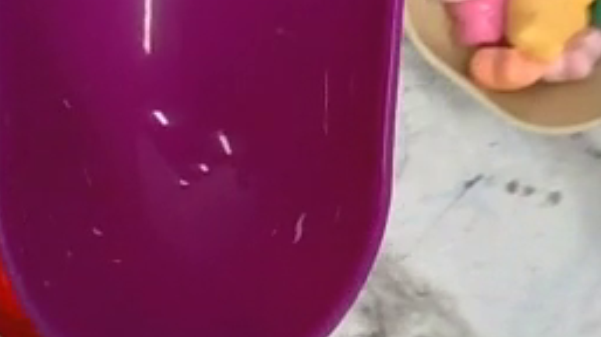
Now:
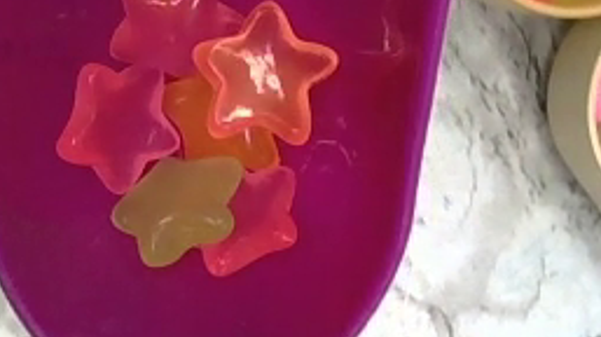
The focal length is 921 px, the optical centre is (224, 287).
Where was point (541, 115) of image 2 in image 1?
out of view
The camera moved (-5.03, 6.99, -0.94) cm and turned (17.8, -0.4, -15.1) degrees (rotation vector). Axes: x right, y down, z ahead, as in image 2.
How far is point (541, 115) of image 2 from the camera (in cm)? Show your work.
Same point in image 1: out of view, so can't triangulate
Depth by eye ≈ 31.7 cm
